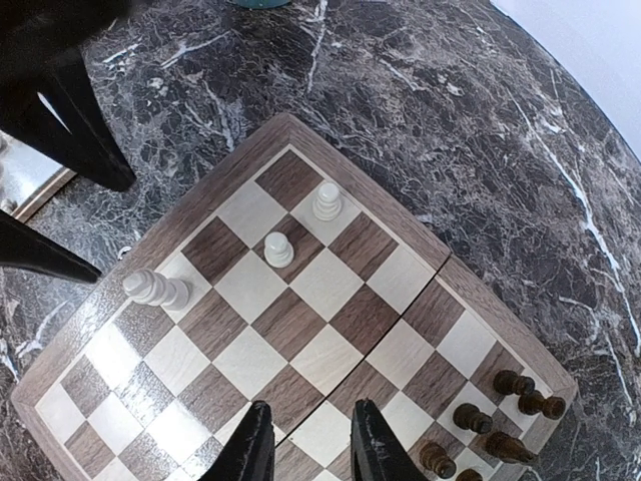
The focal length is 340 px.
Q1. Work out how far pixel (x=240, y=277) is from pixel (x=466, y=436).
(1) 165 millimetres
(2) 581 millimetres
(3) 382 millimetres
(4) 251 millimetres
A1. 1

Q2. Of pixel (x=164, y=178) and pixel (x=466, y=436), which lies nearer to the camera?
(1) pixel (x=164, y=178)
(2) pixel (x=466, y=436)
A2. 2

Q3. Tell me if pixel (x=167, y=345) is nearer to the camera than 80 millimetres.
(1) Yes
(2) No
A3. 2

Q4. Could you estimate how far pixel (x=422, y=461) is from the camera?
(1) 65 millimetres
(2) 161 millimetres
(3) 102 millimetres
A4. 2

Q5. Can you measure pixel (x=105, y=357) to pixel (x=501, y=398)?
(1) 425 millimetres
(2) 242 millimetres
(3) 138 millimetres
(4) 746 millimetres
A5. 2

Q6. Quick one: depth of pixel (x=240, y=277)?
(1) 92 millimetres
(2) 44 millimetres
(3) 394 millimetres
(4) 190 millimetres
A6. 4

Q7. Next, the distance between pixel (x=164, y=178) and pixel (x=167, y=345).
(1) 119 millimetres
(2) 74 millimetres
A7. 1

